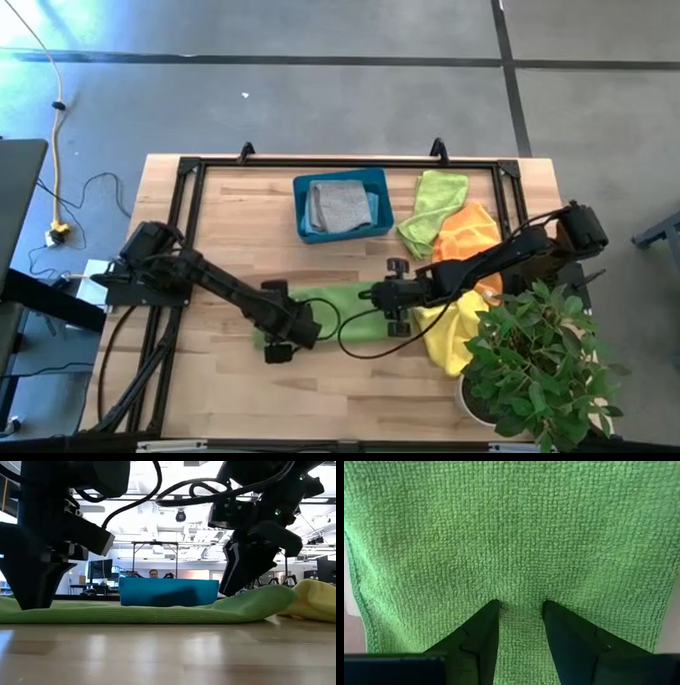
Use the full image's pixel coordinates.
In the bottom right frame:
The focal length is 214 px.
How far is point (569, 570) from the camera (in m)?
0.095
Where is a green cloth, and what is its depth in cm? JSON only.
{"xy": [511, 539], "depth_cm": 9.1}
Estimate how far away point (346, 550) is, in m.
0.099
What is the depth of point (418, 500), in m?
0.087
